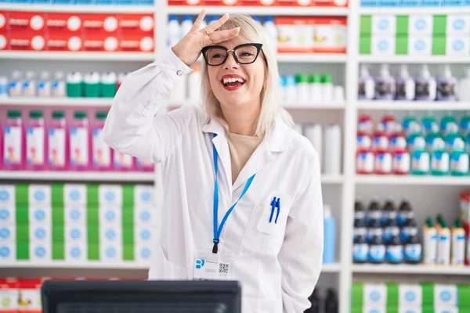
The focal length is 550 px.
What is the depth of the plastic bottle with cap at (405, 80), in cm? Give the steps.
Edges: (405, 64), (405, 100)
Physical size ≈ 22.6 cm
Size in the image = 100 − 64 = 36 px
Distance = focal length × physical size / size in the image = 550 × 22.6 / 36 = 345.3 cm
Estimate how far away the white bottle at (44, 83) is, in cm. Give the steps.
Edges: (44, 70), (44, 97)
Physical size ≈ 16.6 cm
Size in the image = 97 − 70 = 27 px
Distance = focal length × physical size / size in the image = 550 × 16.6 / 27 = 338.1 cm
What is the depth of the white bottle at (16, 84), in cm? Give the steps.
Edges: (15, 70), (15, 96)
Physical size ≈ 16.6 cm
Size in the image = 96 − 70 = 26 px
Distance = focal length × physical size / size in the image = 550 × 16.6 / 26 = 351.2 cm
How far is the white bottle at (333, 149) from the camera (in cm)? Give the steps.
Edges: (333, 124), (332, 175)
Physical size ≈ 32.0 cm
Size in the image = √((333 − 332)² + (175 − 124)²) = 51 px
Distance = focal length × physical size / size in the image = 550 × 32.0 / 51 = 345.1 cm
